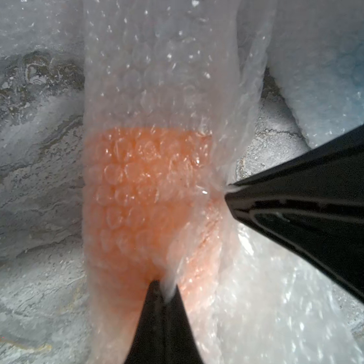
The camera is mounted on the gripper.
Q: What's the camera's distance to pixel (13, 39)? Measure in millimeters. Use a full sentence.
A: Pixel (13, 39) sits 153 millimeters from the camera.
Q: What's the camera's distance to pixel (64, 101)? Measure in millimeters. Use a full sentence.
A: Pixel (64, 101) sits 161 millimeters from the camera.
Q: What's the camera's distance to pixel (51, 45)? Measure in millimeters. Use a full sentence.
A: Pixel (51, 45) sits 160 millimeters from the camera.
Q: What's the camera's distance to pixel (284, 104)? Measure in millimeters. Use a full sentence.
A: Pixel (284, 104) sits 210 millimeters from the camera.
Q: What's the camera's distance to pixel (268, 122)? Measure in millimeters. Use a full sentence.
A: Pixel (268, 122) sits 205 millimeters from the camera.
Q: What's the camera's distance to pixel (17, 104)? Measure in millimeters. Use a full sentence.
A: Pixel (17, 104) sits 153 millimeters from the camera.
